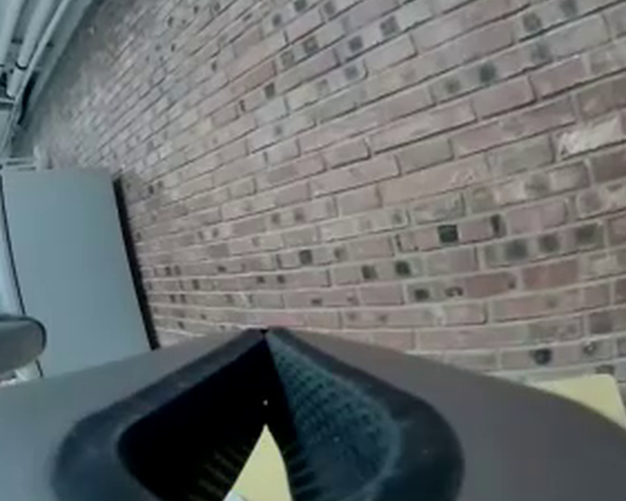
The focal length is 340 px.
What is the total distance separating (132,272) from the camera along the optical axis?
154.6cm

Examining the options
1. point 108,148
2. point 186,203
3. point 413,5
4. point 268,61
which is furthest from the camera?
point 108,148

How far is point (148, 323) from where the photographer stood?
157.8 cm

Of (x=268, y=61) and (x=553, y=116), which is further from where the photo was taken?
(x=268, y=61)

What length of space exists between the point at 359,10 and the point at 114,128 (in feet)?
4.310

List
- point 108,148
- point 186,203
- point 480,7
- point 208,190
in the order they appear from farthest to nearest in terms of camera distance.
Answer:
point 108,148, point 186,203, point 208,190, point 480,7

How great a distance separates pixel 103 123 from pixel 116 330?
3.412ft

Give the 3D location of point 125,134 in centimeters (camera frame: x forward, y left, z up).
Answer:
(132.1, 86.4, 50.5)

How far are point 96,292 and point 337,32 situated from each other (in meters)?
1.367

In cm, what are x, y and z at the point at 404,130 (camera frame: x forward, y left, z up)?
(69.2, -20.6, 25.4)

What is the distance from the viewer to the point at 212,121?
3.248 ft

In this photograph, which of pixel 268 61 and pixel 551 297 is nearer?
pixel 551 297

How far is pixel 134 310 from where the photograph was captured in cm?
143.0

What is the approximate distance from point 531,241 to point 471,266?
0.132 metres

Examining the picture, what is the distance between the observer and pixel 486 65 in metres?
0.561

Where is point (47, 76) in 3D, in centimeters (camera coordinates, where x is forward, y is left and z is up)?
(188.4, 209.4, 126.8)

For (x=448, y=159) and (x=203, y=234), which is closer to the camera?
(x=448, y=159)

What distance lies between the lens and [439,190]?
2.272 ft

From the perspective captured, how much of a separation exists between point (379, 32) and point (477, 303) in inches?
25.04

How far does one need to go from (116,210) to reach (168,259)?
0.377 m

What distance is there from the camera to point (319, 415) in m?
0.086

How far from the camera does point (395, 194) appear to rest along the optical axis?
2.452 ft

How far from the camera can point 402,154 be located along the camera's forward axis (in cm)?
71.1
